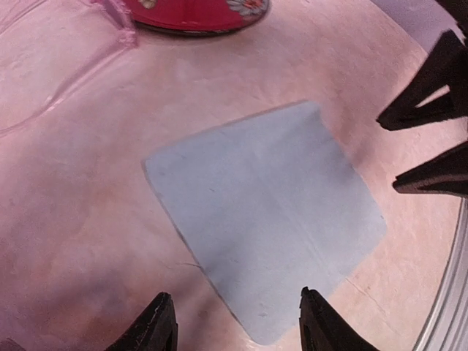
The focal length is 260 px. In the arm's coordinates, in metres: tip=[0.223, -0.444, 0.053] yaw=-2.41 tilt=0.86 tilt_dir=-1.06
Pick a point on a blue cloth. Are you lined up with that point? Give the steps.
Blue cloth: pixel (263, 219)
Going straight down, the gripper lands at: (218, 295)
Offset right in the picture ≈ 0.028 m
Offset up in the picture ≈ 0.045 m
Picture right, in the arm's axes = (cos(yaw), sin(yaw)) = (cos(-2.41), sin(-2.41)) = (-0.744, -0.668)
Picture up, in the arm's axes = (-sin(yaw), cos(yaw)) = (0.668, -0.744)
Move = offset right × picture right + offset up × picture up = 0.028 × (-0.744, -0.668) + 0.045 × (0.668, -0.744) = (0.009, -0.052) m
Target = tip + move = (0.223, -0.444) + (0.009, -0.052) = (0.232, -0.496) m
Length of the move = √(0.009² + (-0.052)²) = 0.053 m
Lined up (within 0.02 m)? 0.053 ≥ 0.02, so no
